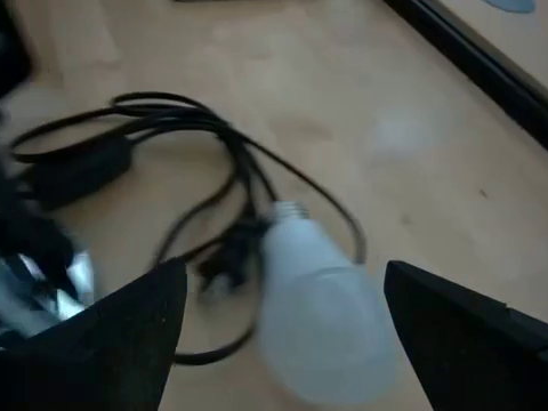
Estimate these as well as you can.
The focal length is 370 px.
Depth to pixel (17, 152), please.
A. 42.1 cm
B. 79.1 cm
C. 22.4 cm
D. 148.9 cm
C. 22.4 cm

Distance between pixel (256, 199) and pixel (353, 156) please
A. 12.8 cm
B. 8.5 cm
B. 8.5 cm

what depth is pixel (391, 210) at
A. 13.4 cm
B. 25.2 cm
B. 25.2 cm

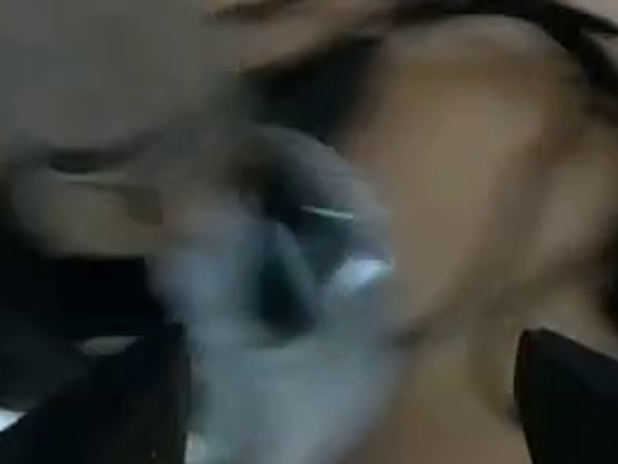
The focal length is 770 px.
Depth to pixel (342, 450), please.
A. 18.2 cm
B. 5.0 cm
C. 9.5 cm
A. 18.2 cm

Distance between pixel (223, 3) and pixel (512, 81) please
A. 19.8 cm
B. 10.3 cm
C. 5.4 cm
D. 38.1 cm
B. 10.3 cm

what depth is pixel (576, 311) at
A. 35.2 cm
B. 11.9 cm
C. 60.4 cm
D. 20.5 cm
D. 20.5 cm

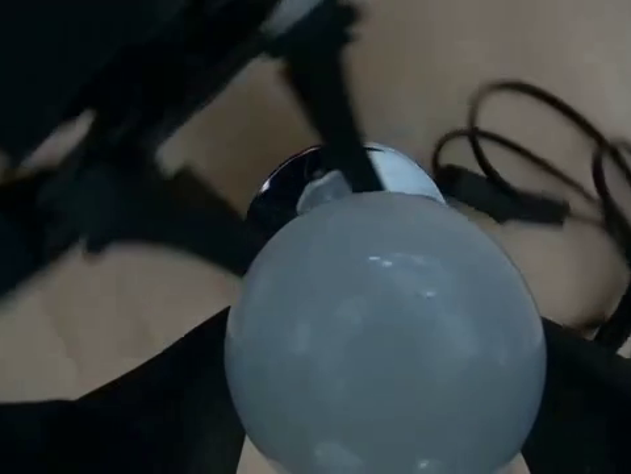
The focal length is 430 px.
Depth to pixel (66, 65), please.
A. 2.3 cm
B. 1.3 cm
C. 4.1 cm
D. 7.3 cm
D. 7.3 cm

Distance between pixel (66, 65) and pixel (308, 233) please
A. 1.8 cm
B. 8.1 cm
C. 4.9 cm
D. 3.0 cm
C. 4.9 cm

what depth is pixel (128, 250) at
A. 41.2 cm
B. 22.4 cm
B. 22.4 cm

